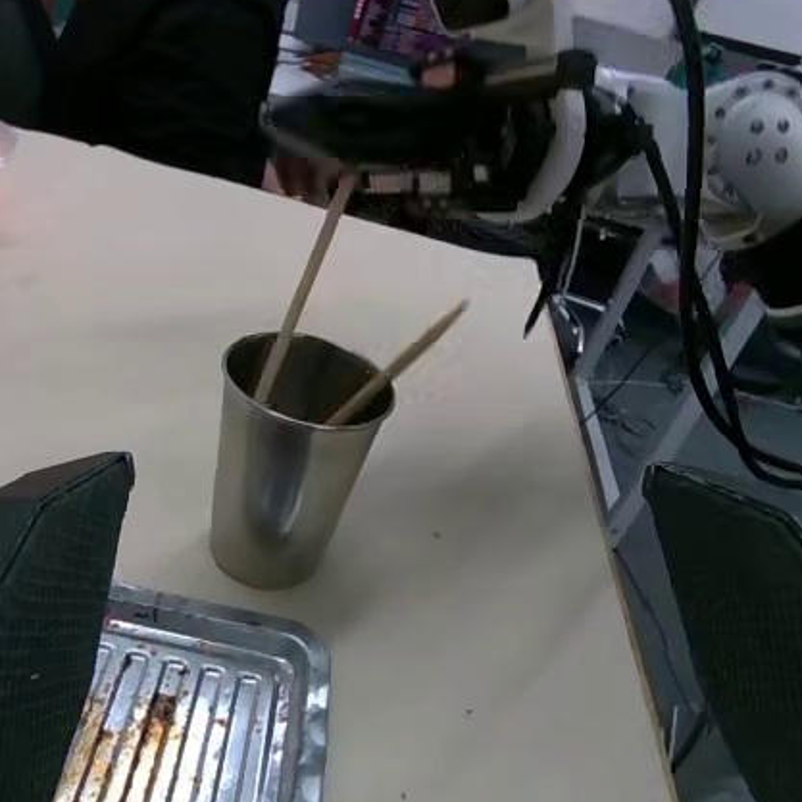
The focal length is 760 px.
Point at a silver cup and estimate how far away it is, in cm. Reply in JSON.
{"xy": [289, 468], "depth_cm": 26.2}
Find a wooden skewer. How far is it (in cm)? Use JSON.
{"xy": [272, 368], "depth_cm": 28.4}
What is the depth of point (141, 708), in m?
0.229
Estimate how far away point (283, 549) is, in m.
0.282
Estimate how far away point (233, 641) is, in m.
0.257
